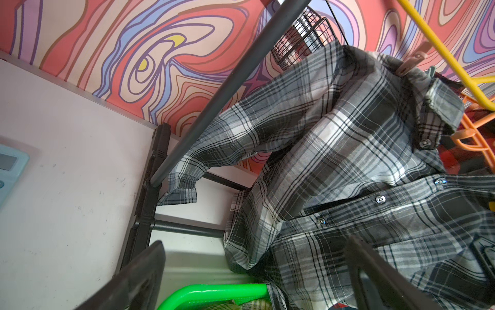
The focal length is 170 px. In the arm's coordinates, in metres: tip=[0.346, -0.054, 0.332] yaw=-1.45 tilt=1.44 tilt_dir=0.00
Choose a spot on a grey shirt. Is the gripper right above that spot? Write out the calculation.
Grey shirt: pixel (334, 161)
Going straight down, the gripper lands: below the image
Gap right in the image ≈ 0.152 m
Gap up in the image ≈ 0.165 m
Image right, in the arm's axes = (cos(yaw), sin(yaw)) = (cos(-1.45), sin(-1.45)) = (0.121, -0.993)
Image up, in the arm's axes = (-sin(yaw), cos(yaw)) = (0.993, 0.121)
Move = gap right × image right + gap up × image up = 0.152 × (0.121, -0.993) + 0.165 × (0.993, 0.121) = (0.182, -0.131) m
Goal = tip + move = (0.346, -0.054) + (0.182, -0.131) = (0.528, -0.185) m
Length of the move = √(0.182² + (-0.131)²) = 0.224 m
Lined up (within 0.02 m)? 0.224 ≥ 0.02, so no
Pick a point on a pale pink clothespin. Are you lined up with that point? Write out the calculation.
Pale pink clothespin: pixel (409, 62)
Going straight down, the gripper lands: below the image
Gap right in the image ≈ 0.144 m
Gap up in the image ≈ 0.235 m
Image right, in the arm's axes = (cos(yaw), sin(yaw)) = (cos(-1.45), sin(-1.45)) = (0.121, -0.993)
Image up, in the arm's axes = (-sin(yaw), cos(yaw)) = (0.993, 0.121)
Move = gap right × image right + gap up × image up = 0.144 × (0.121, -0.993) + 0.235 × (0.993, 0.121) = (0.251, -0.115) m
Goal = tip + move = (0.346, -0.054) + (0.251, -0.115) = (0.597, -0.169) m
Length of the move = √(0.251² + (-0.115)²) = 0.276 m
Lined up (within 0.02 m)? 0.276 ≥ 0.02, so no
